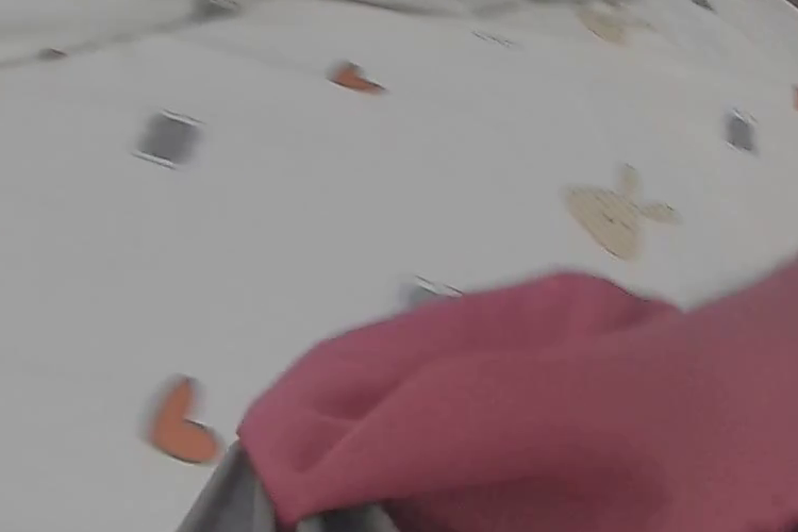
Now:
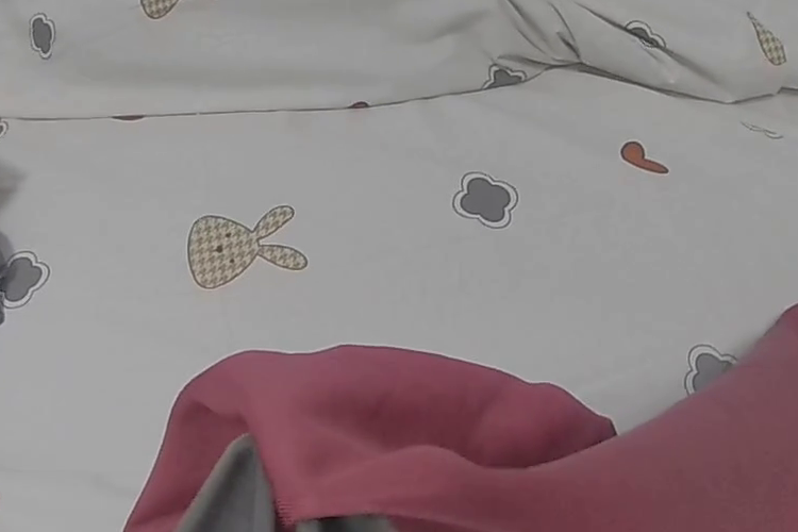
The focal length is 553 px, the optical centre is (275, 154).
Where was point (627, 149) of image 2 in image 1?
[337, 70]
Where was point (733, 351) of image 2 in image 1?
[451, 281]
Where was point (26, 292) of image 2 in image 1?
out of view
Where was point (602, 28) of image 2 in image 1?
out of view
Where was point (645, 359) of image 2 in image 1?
[335, 292]
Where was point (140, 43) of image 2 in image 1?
out of view
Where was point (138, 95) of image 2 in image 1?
out of view
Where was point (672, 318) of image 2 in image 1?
[372, 244]
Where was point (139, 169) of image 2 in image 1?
out of view
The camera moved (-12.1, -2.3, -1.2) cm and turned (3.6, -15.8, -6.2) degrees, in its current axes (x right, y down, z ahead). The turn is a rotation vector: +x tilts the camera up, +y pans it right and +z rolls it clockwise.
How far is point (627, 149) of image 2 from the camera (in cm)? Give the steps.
Match in image 1: (337, 70)
Lens distortion: too large to triangulate
Depth ≈ 40.7 cm
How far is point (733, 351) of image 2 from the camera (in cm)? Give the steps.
Match in image 1: (451, 281)
Lens distortion: too large to triangulate
Depth ≈ 27.6 cm
